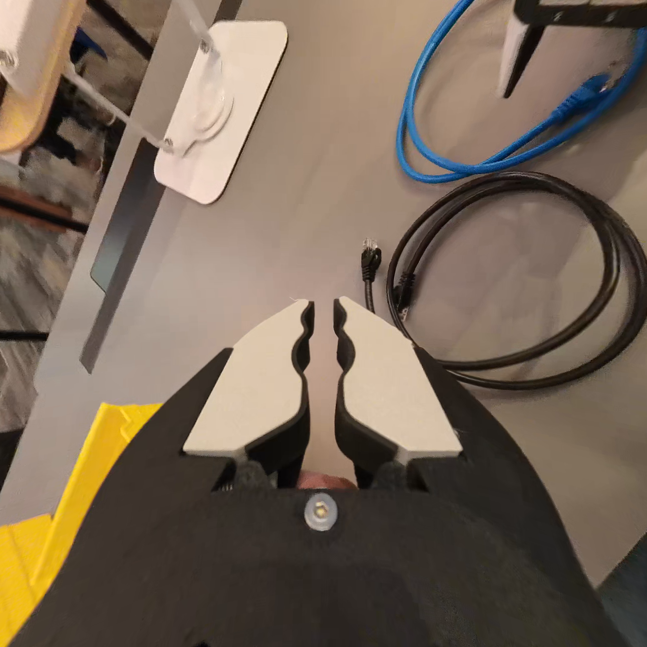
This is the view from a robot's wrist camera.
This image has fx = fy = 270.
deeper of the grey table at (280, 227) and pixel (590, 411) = the grey table at (280, 227)
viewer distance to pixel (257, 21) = 0.340 metres
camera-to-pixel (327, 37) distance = 0.289 metres
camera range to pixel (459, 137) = 0.219 metres
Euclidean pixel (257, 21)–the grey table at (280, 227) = 0.280 metres
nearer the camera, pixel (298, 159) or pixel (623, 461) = pixel (623, 461)
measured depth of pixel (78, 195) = 2.080 metres
